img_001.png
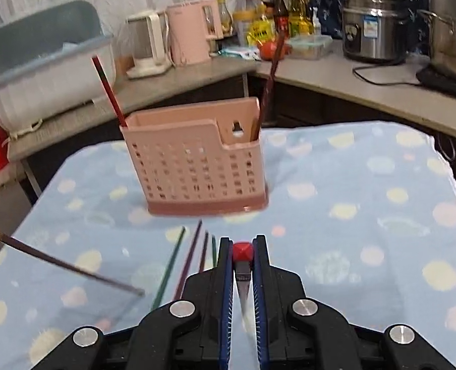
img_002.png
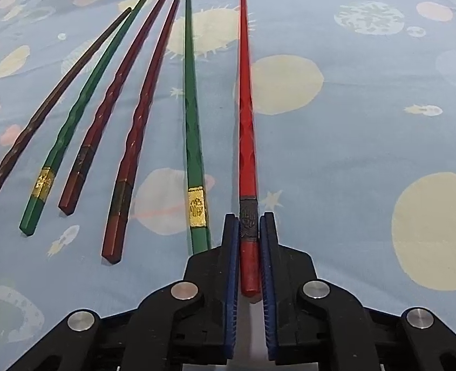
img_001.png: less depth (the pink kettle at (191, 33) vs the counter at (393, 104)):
The counter.
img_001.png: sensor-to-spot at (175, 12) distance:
37.8 inches.
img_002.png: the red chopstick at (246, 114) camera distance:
6.6 inches.
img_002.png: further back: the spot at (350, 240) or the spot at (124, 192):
The spot at (124, 192).
